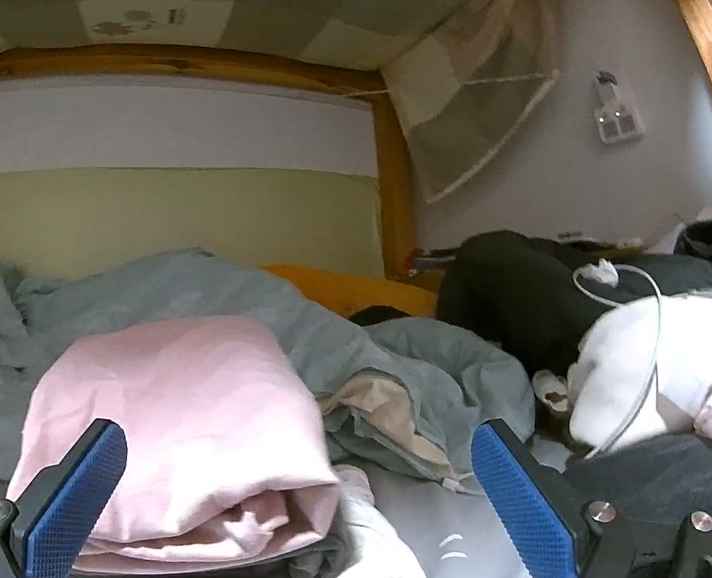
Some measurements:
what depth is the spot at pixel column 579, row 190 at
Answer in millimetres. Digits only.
712
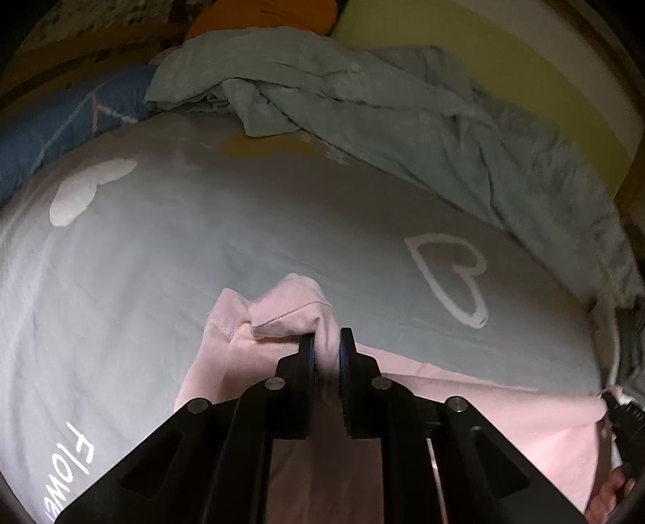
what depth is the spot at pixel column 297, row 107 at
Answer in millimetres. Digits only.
361
